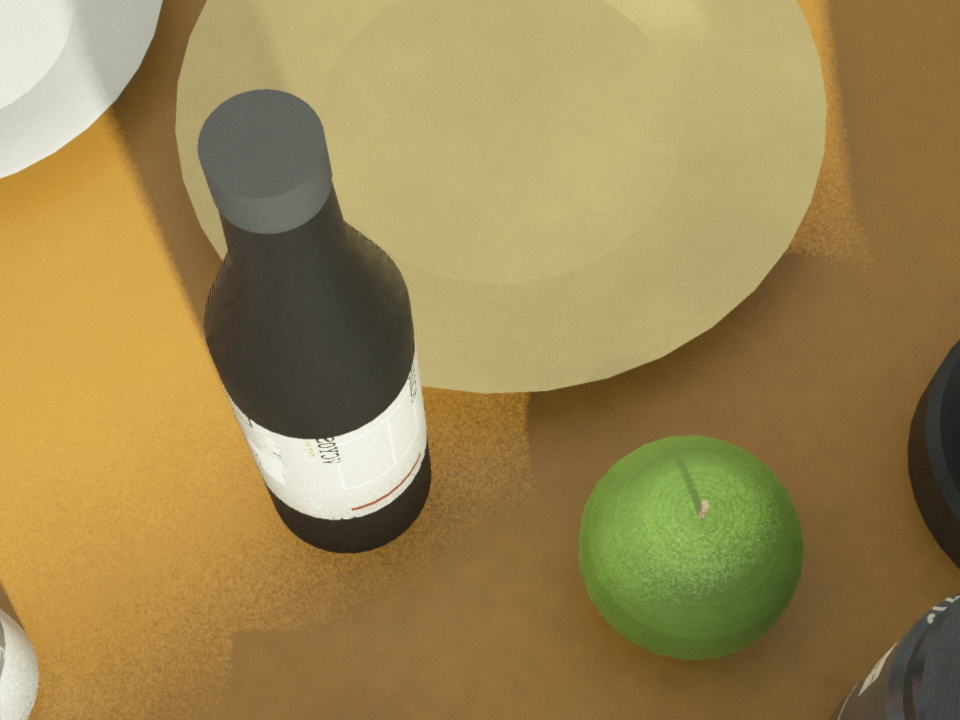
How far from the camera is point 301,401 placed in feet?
1.432

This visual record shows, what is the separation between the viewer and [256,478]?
578 mm

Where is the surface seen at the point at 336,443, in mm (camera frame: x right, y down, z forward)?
(-43, 25, 465)

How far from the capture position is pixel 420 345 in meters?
0.579

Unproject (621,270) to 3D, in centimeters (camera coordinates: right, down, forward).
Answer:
(5.5, -3.5, 60.2)

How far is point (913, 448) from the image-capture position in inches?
22.24

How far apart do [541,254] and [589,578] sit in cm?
14.7

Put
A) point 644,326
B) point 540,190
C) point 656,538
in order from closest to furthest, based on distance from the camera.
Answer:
1. point 656,538
2. point 644,326
3. point 540,190

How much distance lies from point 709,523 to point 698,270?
13.0cm

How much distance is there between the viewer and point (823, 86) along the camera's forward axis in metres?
0.615

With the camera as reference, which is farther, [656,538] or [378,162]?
[378,162]

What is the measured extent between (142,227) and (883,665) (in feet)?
1.096

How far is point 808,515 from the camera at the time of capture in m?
0.568

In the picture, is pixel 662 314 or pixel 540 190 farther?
pixel 540 190

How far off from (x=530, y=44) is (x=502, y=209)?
0.260ft

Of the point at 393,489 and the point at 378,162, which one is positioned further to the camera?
the point at 378,162

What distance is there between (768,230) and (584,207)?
0.073m

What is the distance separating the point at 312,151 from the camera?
0.365m

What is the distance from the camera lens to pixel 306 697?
21.43 inches

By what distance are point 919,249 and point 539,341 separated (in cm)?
15.8

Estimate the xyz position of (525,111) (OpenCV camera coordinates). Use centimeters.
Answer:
(1.9, -10.1, 63.6)

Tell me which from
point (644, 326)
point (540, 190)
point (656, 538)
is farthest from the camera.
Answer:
point (540, 190)

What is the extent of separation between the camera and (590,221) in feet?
2.017
